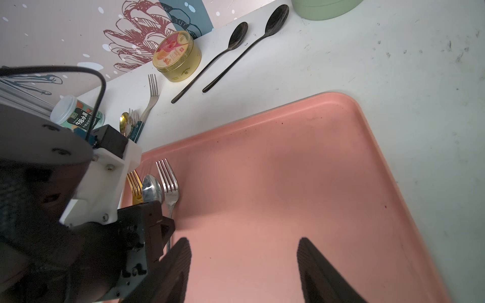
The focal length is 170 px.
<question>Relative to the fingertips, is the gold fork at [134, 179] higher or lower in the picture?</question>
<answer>higher</answer>
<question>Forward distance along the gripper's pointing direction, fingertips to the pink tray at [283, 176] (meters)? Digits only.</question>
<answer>0.121</answer>
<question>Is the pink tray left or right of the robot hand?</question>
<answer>right</answer>
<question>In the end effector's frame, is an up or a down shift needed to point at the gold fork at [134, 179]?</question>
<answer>down</answer>
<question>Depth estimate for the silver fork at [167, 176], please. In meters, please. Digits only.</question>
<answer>0.280</answer>
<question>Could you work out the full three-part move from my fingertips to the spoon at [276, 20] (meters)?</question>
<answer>right 0.061, up 0.148 and forward 0.323</answer>
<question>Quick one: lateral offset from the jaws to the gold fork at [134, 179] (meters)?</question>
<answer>left 0.191</answer>
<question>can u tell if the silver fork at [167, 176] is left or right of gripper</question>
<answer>left</answer>
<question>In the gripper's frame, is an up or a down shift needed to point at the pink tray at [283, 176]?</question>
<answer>down</answer>
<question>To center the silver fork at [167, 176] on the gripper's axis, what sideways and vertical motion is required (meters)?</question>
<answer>left 0.126 and down 0.073</answer>
